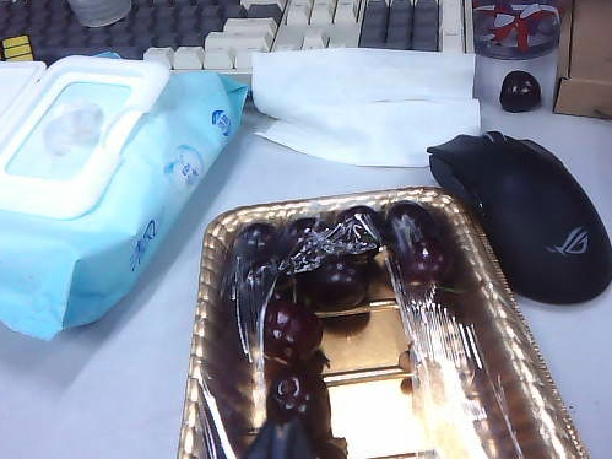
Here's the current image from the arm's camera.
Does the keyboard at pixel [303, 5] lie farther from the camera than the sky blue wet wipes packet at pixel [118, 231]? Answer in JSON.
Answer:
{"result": true}
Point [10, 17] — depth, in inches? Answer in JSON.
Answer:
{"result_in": 19.5}
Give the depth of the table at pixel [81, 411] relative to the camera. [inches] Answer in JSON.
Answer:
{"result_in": 9.8}
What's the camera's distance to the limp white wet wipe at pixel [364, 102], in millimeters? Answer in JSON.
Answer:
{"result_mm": 378}
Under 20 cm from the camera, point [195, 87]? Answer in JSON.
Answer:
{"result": false}
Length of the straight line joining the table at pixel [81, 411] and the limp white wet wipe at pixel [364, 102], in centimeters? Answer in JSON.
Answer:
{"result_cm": 25.1}
